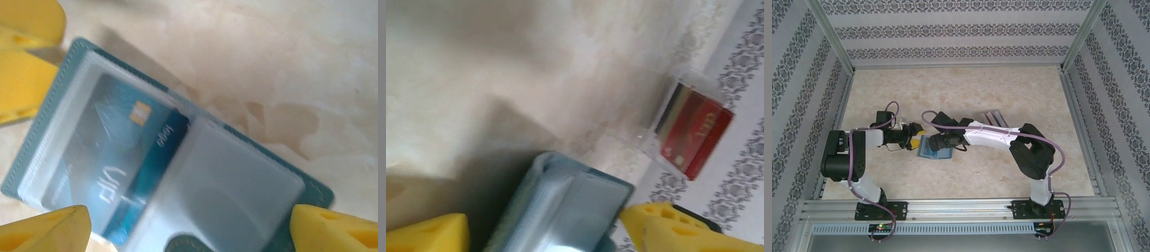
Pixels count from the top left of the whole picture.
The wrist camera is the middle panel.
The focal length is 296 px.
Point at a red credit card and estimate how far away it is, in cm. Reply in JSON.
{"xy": [696, 134], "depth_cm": 32.2}
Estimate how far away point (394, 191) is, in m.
0.07
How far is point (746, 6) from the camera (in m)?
0.74
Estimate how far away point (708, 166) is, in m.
0.76
